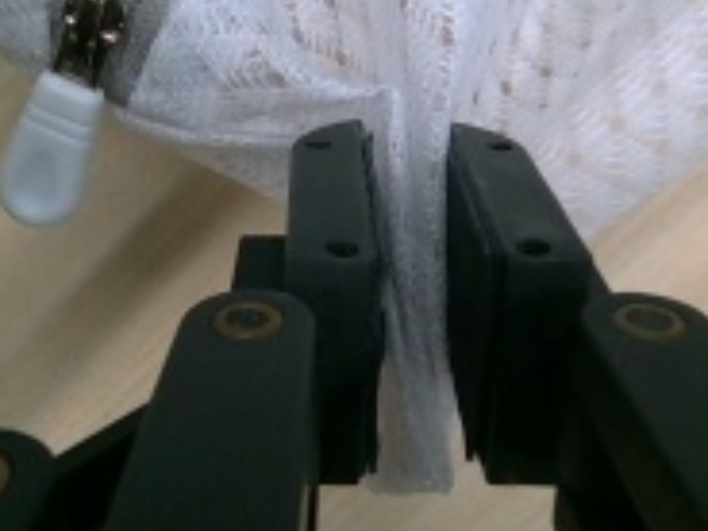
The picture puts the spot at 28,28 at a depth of 0.106 m.
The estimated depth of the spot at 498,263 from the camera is 0.081 m.
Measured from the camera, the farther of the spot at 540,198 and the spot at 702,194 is the spot at 702,194.
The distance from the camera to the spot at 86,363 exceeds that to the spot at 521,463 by 0.051 m.
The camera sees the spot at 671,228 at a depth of 0.152 m.
